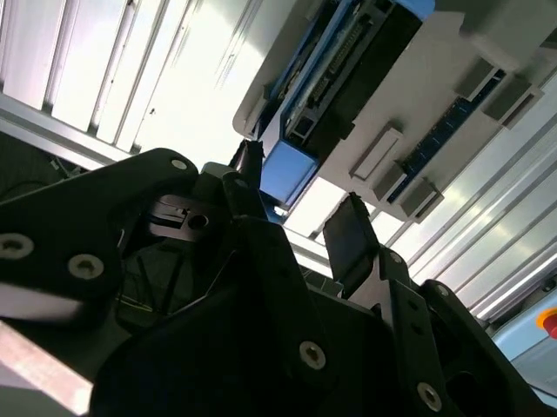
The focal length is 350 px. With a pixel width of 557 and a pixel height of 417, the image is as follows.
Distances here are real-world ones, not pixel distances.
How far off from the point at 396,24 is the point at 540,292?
424 millimetres

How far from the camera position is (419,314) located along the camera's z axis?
9.0 cm

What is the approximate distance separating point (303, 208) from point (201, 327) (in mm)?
294

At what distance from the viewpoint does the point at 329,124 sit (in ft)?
0.50

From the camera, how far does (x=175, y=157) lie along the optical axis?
0.344ft

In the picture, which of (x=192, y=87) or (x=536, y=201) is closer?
(x=192, y=87)

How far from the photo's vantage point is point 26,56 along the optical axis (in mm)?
276

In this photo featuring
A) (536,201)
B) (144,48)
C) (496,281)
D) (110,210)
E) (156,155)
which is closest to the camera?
(110,210)

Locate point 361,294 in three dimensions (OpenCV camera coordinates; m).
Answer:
(0.028, 0.029, 0.112)

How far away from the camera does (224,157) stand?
0.33m

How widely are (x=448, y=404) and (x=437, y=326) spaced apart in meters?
0.04

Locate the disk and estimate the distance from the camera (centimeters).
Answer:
(348, 70), 14.0 centimeters

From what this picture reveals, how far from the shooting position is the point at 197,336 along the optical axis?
0.218ft

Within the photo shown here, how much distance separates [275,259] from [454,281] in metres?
0.40

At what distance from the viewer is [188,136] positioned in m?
0.32

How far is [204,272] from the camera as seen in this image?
0.10 metres

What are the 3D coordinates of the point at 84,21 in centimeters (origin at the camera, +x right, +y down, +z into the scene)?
(-14.8, -14.4, 26.4)
